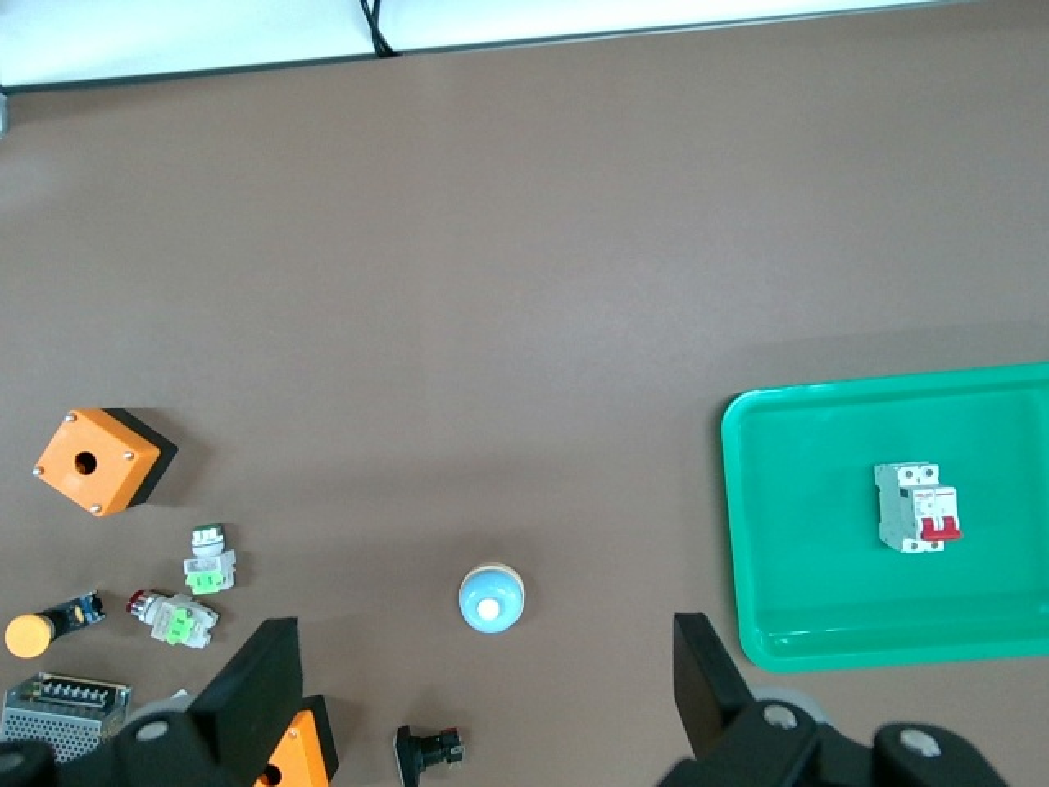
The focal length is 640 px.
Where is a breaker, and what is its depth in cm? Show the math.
Location: (915, 504)
Opposite edges: (914, 463), (921, 552)
Apparent size = √((921 - 914)² + (552 - 463)²) = 89 px
Physical size ≈ 7.6 cm
Depth = focal length · physical size / apparent size = 640 · 7.6 / 89 = 54.7 cm
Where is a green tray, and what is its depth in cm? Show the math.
Location: (828, 599)
Opposite edges: (883, 377), (902, 662)
Apparent size = √((902 - 883)² + (662 - 377)²) = 286 px
Physical size ≈ 26.5 cm
Depth = focal length · physical size / apparent size = 640 · 26.5 / 286 = 59.3 cm
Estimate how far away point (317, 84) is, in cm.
62.2
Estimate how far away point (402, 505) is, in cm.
62.4
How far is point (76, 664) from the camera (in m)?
0.642
